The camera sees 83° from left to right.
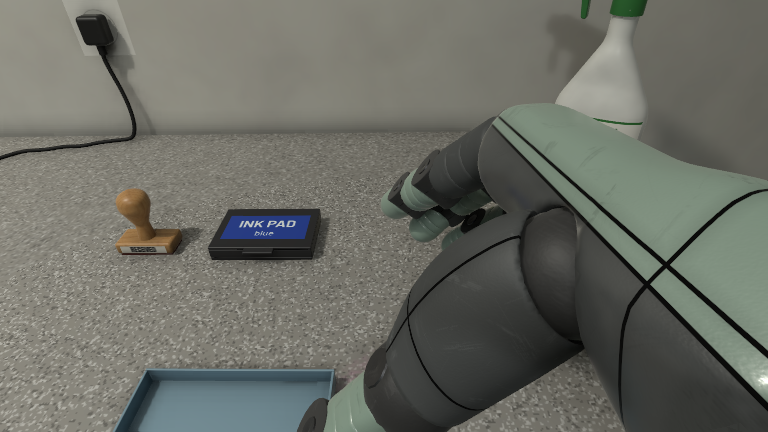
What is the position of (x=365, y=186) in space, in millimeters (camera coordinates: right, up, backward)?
(-25, 40, -592)

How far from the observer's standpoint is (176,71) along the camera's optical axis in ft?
2.232

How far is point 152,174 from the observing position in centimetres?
63.2

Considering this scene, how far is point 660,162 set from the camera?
0.276 feet

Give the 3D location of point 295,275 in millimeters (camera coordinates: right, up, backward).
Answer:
(-91, -62, -453)

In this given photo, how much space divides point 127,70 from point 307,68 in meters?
0.281

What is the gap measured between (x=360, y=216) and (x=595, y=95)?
0.308 m

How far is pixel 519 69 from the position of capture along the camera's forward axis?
667mm

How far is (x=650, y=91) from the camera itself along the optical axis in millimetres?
682

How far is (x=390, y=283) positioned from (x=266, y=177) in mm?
275

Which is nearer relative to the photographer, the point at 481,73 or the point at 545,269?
the point at 545,269

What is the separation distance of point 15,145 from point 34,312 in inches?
17.89

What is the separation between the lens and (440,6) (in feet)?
2.028

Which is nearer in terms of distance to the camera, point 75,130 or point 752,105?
point 752,105

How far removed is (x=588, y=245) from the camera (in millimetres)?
80

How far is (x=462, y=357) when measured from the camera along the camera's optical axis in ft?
0.316

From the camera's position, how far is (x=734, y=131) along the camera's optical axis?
2.354 feet

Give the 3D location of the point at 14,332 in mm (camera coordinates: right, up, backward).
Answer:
(-338, -106, -401)

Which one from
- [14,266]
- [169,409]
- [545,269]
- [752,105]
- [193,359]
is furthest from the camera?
[752,105]

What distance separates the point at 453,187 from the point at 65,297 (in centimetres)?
43.8

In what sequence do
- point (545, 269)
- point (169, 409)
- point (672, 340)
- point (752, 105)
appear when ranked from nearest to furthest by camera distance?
point (672, 340), point (545, 269), point (169, 409), point (752, 105)

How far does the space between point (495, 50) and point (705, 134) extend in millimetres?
387

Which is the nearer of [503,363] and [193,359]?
[503,363]
